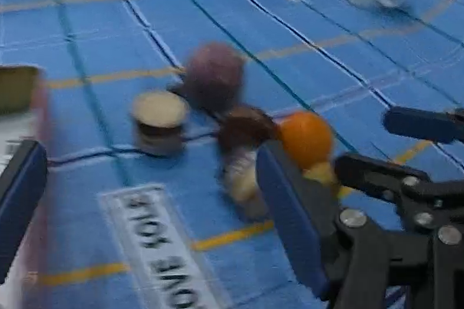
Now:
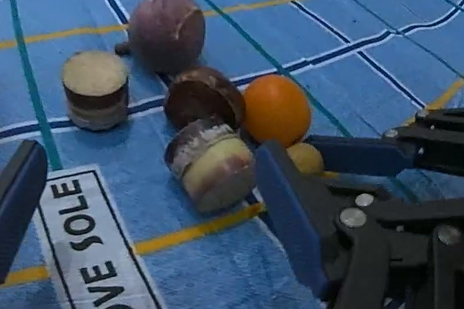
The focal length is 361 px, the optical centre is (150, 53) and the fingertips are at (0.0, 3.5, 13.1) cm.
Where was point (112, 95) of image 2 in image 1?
[177, 127]
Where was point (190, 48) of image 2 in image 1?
[233, 90]
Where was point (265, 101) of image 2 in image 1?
[297, 133]
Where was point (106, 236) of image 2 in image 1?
[170, 237]
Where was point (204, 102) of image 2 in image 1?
[248, 133]
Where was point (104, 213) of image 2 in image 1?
[169, 219]
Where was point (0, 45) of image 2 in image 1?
[64, 82]
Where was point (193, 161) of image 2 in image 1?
[238, 178]
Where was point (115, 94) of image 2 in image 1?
[179, 126]
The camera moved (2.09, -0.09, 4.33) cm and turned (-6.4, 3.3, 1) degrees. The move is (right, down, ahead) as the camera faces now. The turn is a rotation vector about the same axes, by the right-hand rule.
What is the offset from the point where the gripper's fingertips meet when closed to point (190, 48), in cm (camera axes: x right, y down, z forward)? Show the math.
Match in image 1: (233, 90)
Lens distortion: too large to triangulate
Depth ≈ 20.5 cm
Right of the camera = (x - centre x) * depth / focal length = (190 - 150) * 20.5 / 361 = 2.3 cm
Down from the camera = (y - centre y) * depth / focal length = (48 - 53) * 20.5 / 361 = -0.3 cm
Offset = (right, down, depth) - fingertips = (2.3, -0.3, 20.5) - (0.0, 3.5, 13.1) = (2.3, -3.8, 7.4) cm
Between the fingers? no
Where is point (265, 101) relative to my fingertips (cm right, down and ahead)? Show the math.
Match in image 1: (297, 133)
Lens distortion: too large to triangulate
Depth ≈ 17.3 cm
Right of the camera ≈ 5.7 cm
Down from the camera ≈ 2.4 cm
Offset = (right, down, depth) - fingertips = (5.7, 2.4, 17.3) - (0.0, 3.5, 13.1) = (5.7, -1.1, 4.2) cm
Between the fingers? no
